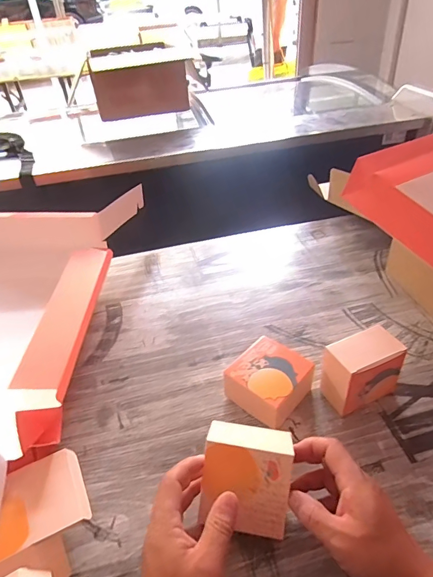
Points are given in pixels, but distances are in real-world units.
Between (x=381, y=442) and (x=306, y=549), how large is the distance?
0.518 feet

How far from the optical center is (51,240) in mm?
728

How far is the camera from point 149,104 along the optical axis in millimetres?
1317

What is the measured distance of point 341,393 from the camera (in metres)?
0.49

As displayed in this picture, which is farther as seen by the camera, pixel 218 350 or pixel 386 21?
pixel 386 21

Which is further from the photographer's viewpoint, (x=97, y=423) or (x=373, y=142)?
(x=373, y=142)

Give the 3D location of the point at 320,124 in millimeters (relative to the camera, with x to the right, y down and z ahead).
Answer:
(318, -502, 1193)

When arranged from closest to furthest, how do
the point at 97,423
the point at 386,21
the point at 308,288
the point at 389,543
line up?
the point at 389,543 < the point at 97,423 < the point at 308,288 < the point at 386,21

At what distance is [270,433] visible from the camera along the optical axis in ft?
1.38

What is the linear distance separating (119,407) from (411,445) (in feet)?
1.24

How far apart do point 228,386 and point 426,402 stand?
0.858 ft

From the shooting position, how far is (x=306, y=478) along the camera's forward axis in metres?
0.42

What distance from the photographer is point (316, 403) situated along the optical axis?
52.8 centimetres

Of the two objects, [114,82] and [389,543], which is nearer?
[389,543]

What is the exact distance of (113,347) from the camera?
0.63 meters

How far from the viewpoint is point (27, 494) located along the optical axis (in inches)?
16.28

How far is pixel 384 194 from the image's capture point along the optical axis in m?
0.57

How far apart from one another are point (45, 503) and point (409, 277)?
62.9cm

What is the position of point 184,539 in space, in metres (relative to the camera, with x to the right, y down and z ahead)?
(-0.027, 0.210, 0.329)

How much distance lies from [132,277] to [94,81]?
2.641 ft

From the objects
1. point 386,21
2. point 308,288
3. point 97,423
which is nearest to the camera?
point 97,423

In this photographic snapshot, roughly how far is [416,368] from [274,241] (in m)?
0.40

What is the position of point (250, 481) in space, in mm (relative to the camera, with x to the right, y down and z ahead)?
(32, 185, 377)
